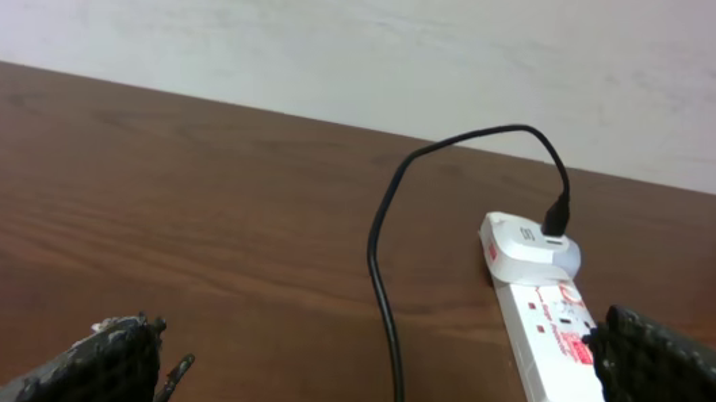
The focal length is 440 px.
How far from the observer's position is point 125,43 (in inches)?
23.21

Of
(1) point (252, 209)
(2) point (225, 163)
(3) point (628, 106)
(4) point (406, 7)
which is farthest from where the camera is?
(3) point (628, 106)

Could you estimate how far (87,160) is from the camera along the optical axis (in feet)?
1.454

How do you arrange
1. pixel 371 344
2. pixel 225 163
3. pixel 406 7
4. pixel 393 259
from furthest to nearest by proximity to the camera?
pixel 406 7, pixel 225 163, pixel 393 259, pixel 371 344

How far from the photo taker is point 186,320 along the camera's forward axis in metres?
0.300

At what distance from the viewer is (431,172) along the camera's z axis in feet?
1.750

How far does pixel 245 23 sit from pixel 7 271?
38.7cm

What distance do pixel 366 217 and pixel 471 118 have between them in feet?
0.849

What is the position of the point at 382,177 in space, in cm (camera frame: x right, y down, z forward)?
(2.8, -2.7, 50.6)

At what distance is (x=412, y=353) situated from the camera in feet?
0.999

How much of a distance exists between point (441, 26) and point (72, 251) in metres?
0.459

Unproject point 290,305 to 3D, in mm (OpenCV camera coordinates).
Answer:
(-49, 76, 325)

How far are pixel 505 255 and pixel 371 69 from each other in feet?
1.112

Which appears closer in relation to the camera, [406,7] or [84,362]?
[84,362]

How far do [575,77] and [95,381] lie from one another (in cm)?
61.4

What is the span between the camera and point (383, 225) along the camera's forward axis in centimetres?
42.8

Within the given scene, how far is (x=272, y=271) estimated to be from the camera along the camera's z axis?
351 mm

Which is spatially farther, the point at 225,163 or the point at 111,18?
the point at 111,18

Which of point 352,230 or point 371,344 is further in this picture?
point 352,230

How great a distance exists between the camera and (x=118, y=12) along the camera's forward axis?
1.867ft

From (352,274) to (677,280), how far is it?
32.9 cm

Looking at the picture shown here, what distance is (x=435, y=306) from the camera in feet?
1.134

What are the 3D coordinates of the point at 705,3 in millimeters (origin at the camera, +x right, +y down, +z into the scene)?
(409, -232, 498)
